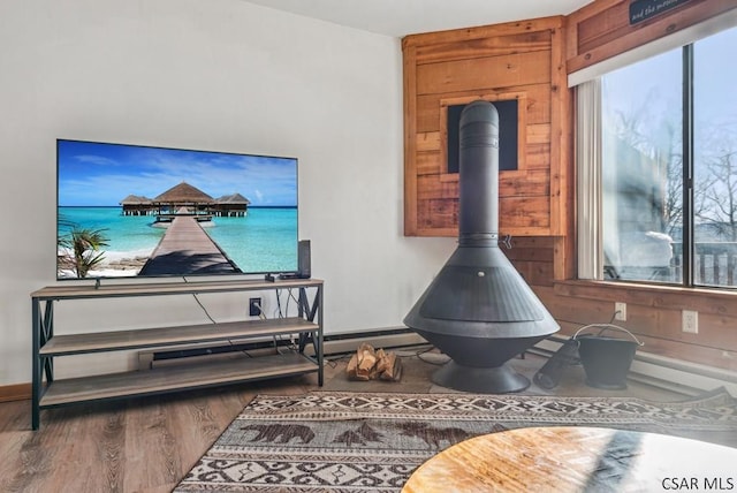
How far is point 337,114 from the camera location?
336cm

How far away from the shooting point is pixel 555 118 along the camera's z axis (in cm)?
316

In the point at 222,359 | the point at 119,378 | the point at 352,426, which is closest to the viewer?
the point at 352,426

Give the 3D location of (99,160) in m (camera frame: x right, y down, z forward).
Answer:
(-1.46, -0.47, 2.43)

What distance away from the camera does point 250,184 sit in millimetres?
2818

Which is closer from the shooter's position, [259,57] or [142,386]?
[142,386]

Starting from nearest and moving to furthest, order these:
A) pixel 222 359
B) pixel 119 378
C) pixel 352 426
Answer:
pixel 352 426
pixel 119 378
pixel 222 359

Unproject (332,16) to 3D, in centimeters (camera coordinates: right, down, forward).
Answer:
(-26, -165, 322)

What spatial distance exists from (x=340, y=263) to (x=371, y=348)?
752 mm

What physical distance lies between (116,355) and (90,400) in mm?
580

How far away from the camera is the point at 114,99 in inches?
104

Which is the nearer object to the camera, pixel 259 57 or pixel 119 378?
pixel 119 378

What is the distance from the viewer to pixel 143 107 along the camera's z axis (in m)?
2.73

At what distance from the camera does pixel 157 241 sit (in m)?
2.57

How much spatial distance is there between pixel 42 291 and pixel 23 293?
0.50m

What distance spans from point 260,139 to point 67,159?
1142 mm

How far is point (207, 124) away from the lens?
2904 millimetres

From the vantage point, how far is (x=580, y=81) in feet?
10.1

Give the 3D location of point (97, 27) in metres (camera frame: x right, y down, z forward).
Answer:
(-1.59, -1.28, 2.62)

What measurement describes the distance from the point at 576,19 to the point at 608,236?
153cm

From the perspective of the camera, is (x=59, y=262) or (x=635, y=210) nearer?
(x=59, y=262)

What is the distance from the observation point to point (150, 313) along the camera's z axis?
275cm

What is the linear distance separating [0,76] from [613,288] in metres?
3.79
